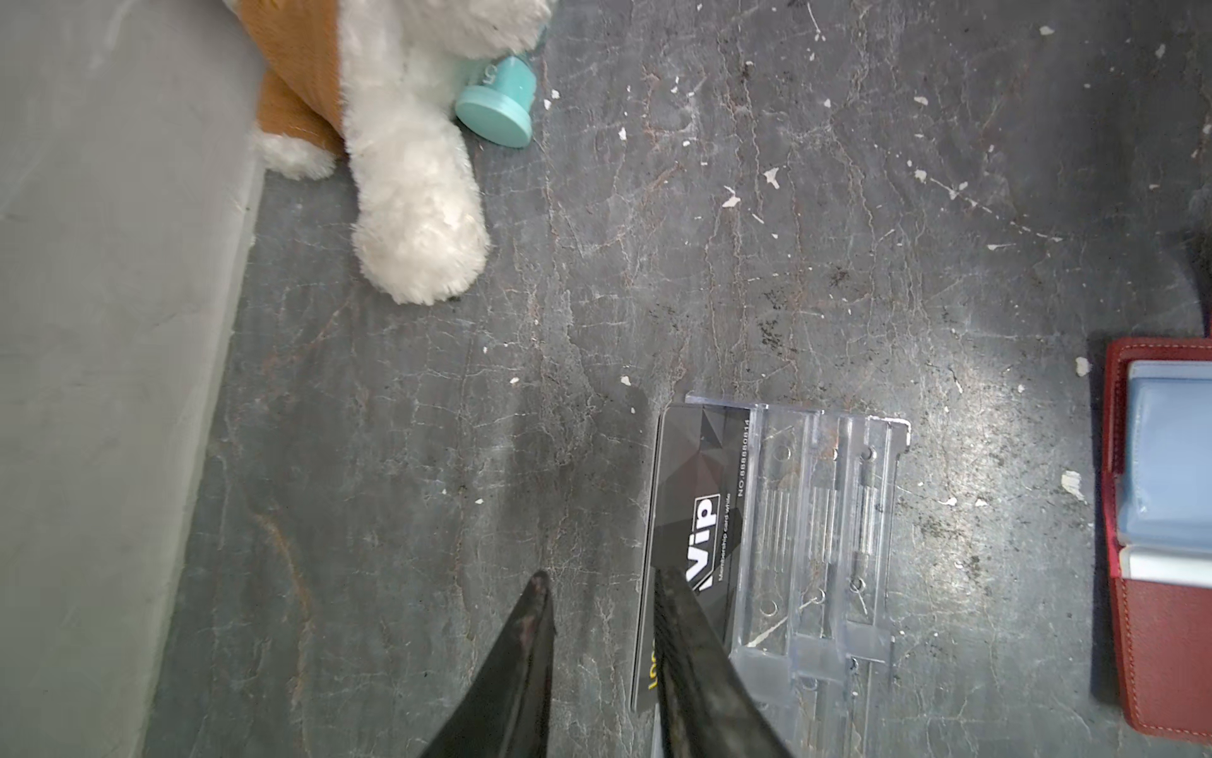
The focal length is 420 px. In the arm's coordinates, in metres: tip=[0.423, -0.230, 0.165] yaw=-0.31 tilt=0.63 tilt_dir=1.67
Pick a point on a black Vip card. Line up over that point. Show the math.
Black Vip card: at (696, 511)
Spot straight below the gripper: (673, 486)
Offset right in the image ≈ 0.018 m
Offset up in the image ≈ 0.009 m (as if seen from straight overhead; perspective puts the point's pixel below the landing spot)
Image right, in the arm's axes = (cos(yaw), sin(yaw)) = (cos(-0.31), sin(-0.31)) = (0.952, -0.305)
Image up, in the arm's axes = (-sin(yaw), cos(yaw)) = (0.305, 0.952)
Move = offset right * image right + offset up * image up = 0.018 * (0.952, -0.305) + 0.009 * (0.305, 0.952) = (0.020, 0.003) m
Target = tip + move = (0.423, -0.230) + (0.020, 0.003) = (0.443, -0.227) m
Distance to move = sqrt(0.020^2 + 0.003^2) = 0.02022 m
Lined up before moving (within 0.02 m)? 0.02022 >= 0.02, so no
